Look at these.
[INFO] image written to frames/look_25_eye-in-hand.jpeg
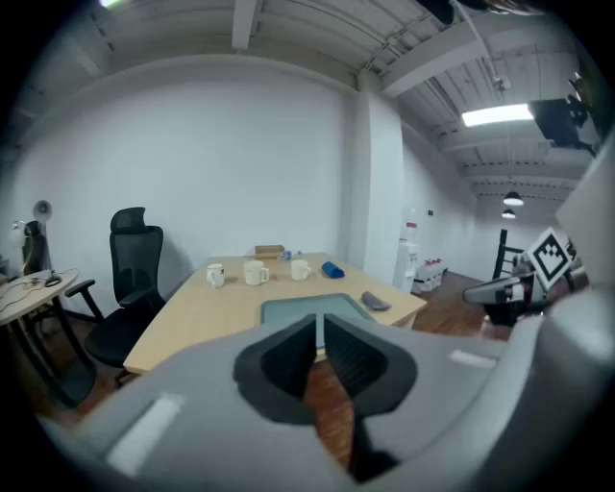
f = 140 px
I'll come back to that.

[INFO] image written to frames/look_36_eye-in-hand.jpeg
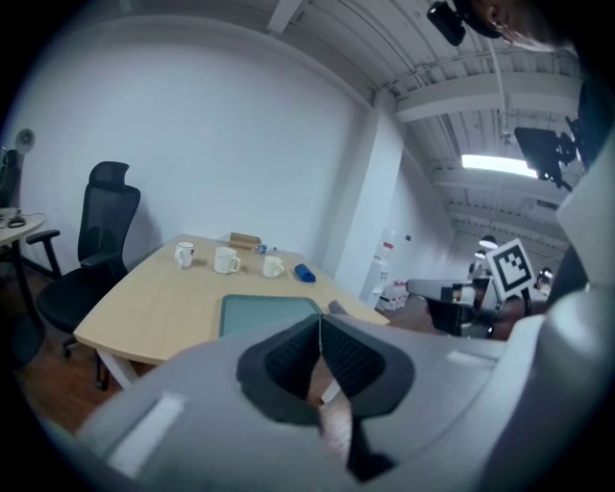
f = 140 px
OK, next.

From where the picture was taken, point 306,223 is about one thousand three hundred sixty-eight millimetres away.
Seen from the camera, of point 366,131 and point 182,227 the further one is point 366,131.
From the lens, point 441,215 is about three thousand four hundred forty-nine millimetres away.
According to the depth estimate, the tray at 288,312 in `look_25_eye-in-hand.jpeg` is four hundred thirty millimetres from the camera.
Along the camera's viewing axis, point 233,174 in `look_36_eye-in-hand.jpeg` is nine hundred fifty millimetres out.
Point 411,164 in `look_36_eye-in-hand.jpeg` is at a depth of two thousand two hundred twenty-one millimetres.
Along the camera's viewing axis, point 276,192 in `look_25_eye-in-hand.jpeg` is one thousand one hundred thirty-eight millimetres out.
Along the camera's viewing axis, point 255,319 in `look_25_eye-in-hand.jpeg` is three hundred seventy-seven millimetres out.
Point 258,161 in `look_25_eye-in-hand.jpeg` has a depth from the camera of one thousand thirty-two millimetres.
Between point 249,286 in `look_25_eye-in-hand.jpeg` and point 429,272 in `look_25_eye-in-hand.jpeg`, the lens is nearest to point 249,286 in `look_25_eye-in-hand.jpeg`.
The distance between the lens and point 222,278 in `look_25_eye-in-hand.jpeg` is five hundred sixty-five millimetres.
